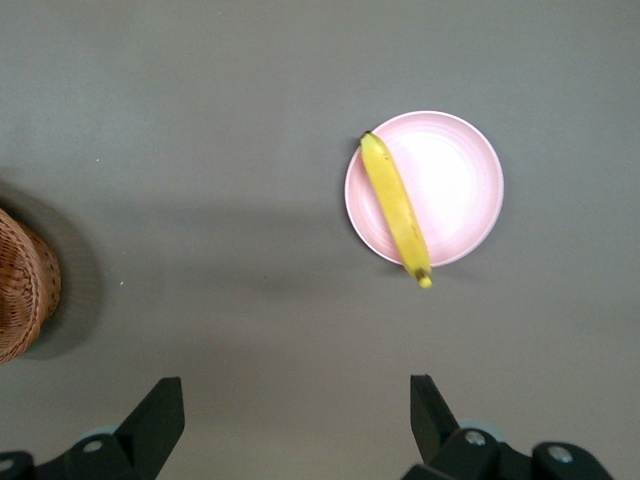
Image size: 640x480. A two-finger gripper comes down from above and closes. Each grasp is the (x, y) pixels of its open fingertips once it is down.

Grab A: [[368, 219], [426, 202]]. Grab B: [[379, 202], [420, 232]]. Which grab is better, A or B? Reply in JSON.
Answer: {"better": "A", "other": "too_narrow"}

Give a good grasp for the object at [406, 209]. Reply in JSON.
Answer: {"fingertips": [[373, 211], [414, 194]]}

